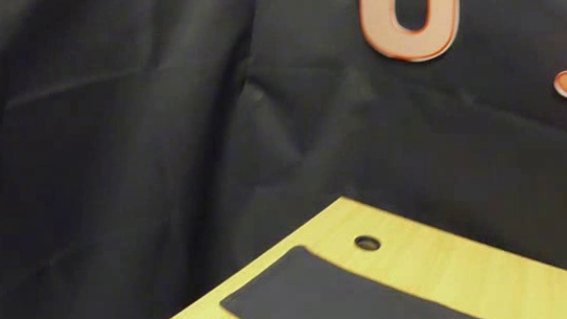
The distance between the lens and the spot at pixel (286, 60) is 82.3 centimetres.
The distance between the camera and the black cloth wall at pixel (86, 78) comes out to 63.4 centimetres.
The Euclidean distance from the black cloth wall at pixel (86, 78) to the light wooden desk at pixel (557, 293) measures 110.0 centimetres.
